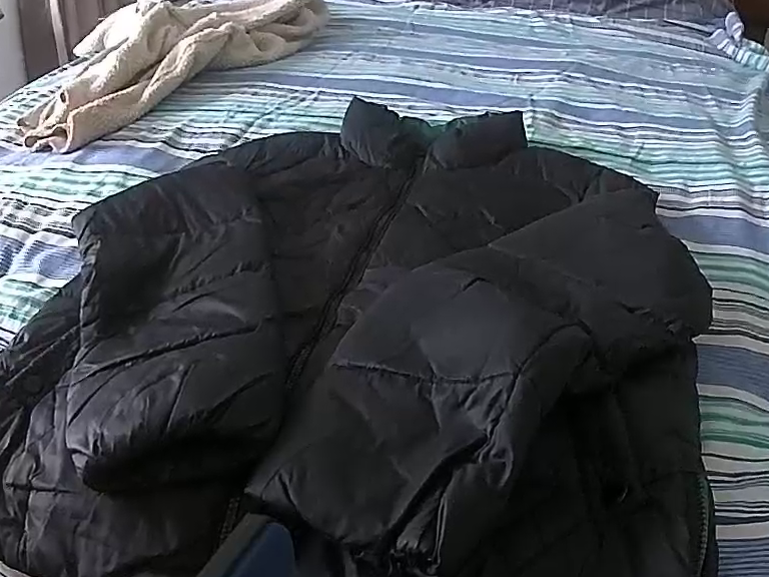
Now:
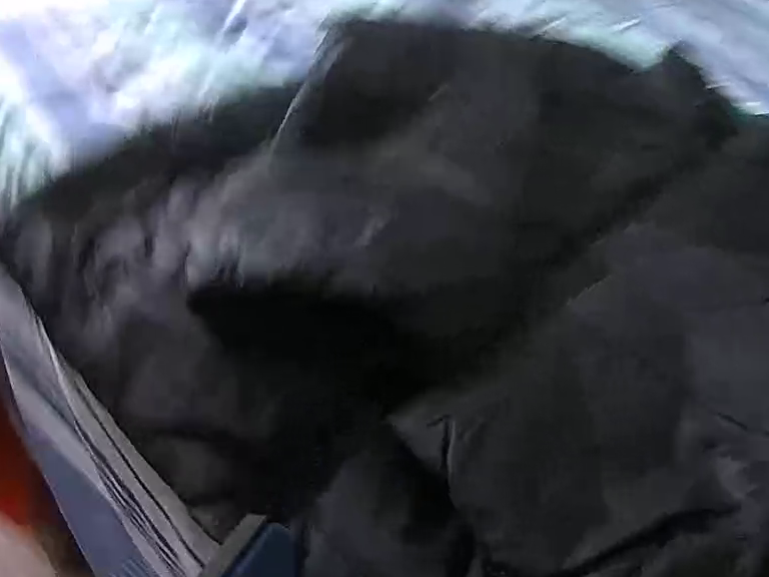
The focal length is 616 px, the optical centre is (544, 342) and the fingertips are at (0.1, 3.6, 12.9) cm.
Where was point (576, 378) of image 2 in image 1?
[351, 406]
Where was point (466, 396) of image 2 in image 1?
[283, 453]
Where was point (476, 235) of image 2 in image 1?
[252, 342]
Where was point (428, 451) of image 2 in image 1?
[276, 498]
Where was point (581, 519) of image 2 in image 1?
[389, 492]
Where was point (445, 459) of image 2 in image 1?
[289, 498]
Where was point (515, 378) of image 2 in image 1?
[310, 426]
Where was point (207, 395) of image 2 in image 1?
[129, 539]
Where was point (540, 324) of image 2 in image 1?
[315, 382]
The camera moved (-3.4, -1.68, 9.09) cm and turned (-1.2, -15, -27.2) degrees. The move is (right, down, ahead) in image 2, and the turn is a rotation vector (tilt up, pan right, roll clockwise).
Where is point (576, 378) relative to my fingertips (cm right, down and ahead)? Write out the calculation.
In image 1: (351, 406)
Lens distortion: too large to triangulate
Depth by eye ≈ 22.6 cm
Right of the camera = (x − centre x) × depth / focal length = (576 − 544) × 22.6 / 616 = 1.2 cm
Down from the camera = (y − centre y) × depth / focal length = (378 − 342) × 22.6 / 616 = 1.3 cm
From the fingertips = (right, down, depth) − fingertips = (1.2, 1.3, 22.6) − (0.1, 3.6, 12.9) = (1.1, -2.3, 9.7) cm
Is that point where the fingertips would close? no
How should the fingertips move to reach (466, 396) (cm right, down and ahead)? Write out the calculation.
In image 1: (283, 453)
Lens distortion: large, but it has little effect on this depth
Corrected for the turn = (283, 453) rotated by (1.2, 15, 27.2) degrees = (436, 347)
Parallax in y = 347 − 396 = -49 px
Pixels from centre = 347 − 342 = 5 px
Depth = (focal length × move down − pixels from centre × move ahead) / parallax = (616 × (-1.68) − 5 × 9.09) / (-49) = (-1034.88 − 45.45) / (-49) = -1080.33 / (-49) = 22.0 cm
Right of the camera = (x − centre x) × depth / focal length = (466 − 544) × 22.0 / 616 = -2.8 cm
Down from the camera = (y − centre y) × depth / focal length = (396 − 342) × 22.0 / 616 = 1.9 cm
From the fingertips = (right, down, depth) − fingertips = (-2.8, 1.9, 22.0) − (0.1, 3.6, 12.9) = (-2.9, -1.7, 9.1) cm
Is that point where the fingertips would close? no
